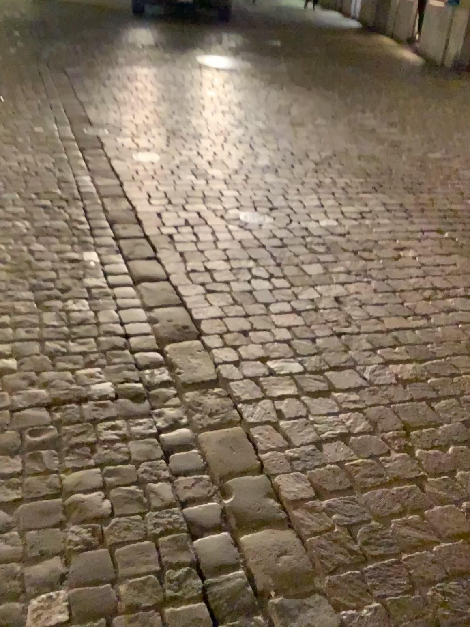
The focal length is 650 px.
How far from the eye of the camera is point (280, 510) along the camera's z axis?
1.65m

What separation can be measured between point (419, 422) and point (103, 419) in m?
0.97

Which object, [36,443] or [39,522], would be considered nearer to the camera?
[39,522]

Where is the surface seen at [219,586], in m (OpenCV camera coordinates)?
(-0.04, 0.61, 1.43)

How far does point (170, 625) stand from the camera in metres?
1.33

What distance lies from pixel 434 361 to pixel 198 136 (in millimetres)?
3010

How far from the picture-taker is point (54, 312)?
2.41m

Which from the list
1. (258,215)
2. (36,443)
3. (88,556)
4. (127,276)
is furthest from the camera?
(258,215)

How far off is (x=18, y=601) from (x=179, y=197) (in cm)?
262

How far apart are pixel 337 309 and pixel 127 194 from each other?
5.13ft

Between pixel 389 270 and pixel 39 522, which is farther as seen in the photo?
pixel 389 270

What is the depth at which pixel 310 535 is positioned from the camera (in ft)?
5.20

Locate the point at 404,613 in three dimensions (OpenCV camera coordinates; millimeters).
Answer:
(373, 659, 1406)

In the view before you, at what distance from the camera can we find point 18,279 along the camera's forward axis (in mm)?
2610

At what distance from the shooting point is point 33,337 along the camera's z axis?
2.25 metres

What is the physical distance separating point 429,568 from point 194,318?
50.2 inches

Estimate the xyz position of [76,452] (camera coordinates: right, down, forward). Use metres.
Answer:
(-0.44, 0.38, 1.76)

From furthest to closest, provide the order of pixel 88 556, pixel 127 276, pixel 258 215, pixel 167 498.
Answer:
1. pixel 258 215
2. pixel 127 276
3. pixel 167 498
4. pixel 88 556

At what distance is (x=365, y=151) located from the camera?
4838 millimetres

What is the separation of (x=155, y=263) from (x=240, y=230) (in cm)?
60

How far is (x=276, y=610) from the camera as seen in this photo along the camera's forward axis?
1394 mm

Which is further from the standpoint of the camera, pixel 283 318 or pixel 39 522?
pixel 283 318

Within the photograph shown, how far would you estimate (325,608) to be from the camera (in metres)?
1.41
